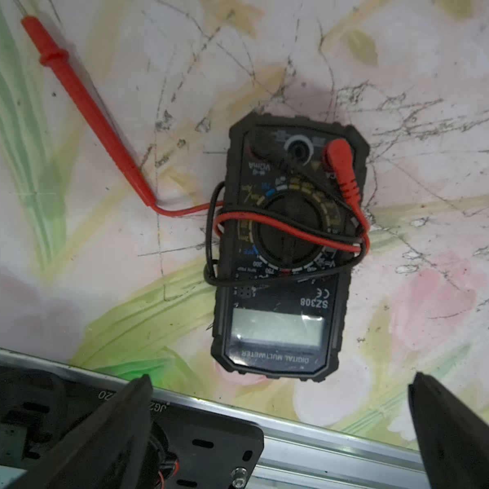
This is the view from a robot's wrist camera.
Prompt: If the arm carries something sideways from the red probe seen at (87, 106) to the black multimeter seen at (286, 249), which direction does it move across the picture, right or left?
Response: right

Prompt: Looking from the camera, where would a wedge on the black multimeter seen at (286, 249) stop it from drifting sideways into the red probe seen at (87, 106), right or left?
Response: left

